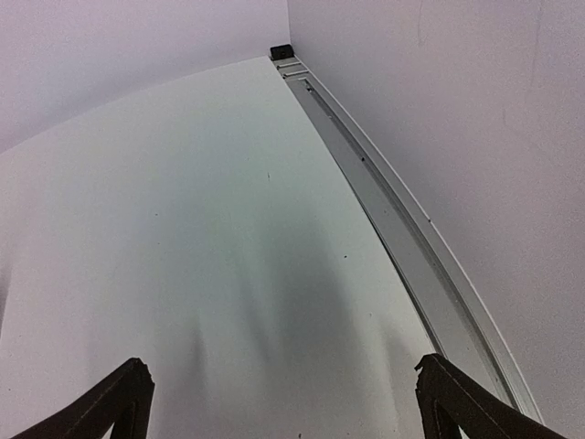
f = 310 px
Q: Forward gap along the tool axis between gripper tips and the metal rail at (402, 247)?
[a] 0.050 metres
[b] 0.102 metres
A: [b] 0.102 metres
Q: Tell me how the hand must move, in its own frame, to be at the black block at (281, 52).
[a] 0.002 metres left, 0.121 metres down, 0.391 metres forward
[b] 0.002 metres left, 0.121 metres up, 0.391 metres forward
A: [b] 0.002 metres left, 0.121 metres up, 0.391 metres forward
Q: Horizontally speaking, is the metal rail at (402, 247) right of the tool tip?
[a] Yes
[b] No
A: [a] Yes
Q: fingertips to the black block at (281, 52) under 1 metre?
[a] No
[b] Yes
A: [b] Yes
